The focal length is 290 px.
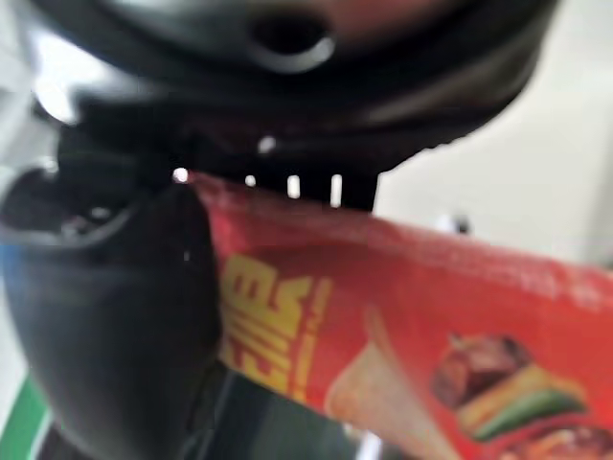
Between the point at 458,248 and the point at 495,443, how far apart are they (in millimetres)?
49

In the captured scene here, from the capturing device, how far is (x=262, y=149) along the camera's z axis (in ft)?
0.214

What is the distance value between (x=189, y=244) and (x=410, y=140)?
5.4 cm

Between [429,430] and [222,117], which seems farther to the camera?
[429,430]

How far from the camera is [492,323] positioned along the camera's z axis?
0.073 m

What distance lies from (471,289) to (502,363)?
0.061 ft

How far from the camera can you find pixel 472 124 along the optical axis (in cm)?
6.1

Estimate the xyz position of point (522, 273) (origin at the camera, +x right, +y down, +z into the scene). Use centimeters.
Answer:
(5.7, 0.9, 7.6)

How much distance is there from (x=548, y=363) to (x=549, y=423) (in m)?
0.014

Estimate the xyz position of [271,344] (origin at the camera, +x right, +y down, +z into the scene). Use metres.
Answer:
(-0.010, 0.030, 0.082)

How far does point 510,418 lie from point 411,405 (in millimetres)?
23

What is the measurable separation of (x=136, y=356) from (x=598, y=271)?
116mm

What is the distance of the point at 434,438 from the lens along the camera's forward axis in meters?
0.076

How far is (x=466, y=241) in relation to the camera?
0.085 metres

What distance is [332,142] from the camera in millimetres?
62

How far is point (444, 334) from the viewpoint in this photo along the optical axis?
0.074 metres

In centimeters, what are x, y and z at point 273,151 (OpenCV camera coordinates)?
(-0.8, -2.1, 6.8)

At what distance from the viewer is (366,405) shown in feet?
0.260

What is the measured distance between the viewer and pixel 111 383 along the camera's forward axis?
2.40 inches

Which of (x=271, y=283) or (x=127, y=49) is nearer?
(x=127, y=49)

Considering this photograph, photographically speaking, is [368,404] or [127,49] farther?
[368,404]
